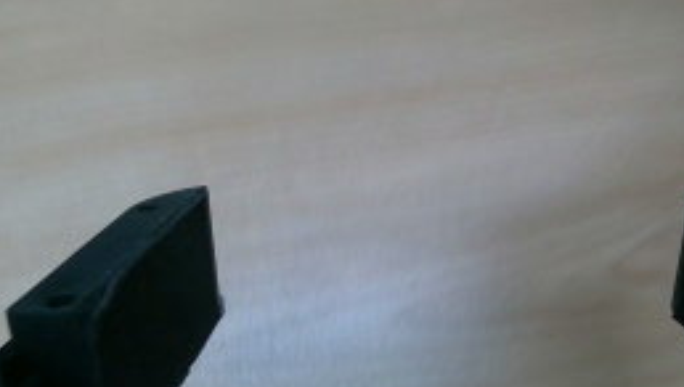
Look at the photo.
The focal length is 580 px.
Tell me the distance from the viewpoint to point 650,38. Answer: 21.0 centimetres.
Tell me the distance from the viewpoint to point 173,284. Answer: 8.5 centimetres.
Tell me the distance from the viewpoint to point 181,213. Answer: 8.8 centimetres.
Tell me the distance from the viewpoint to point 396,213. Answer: 16.2 centimetres.
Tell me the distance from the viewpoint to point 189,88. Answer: 19.4 centimetres.
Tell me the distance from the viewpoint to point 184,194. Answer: 9.5 centimetres.
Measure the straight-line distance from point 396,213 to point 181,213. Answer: 8.4 centimetres.
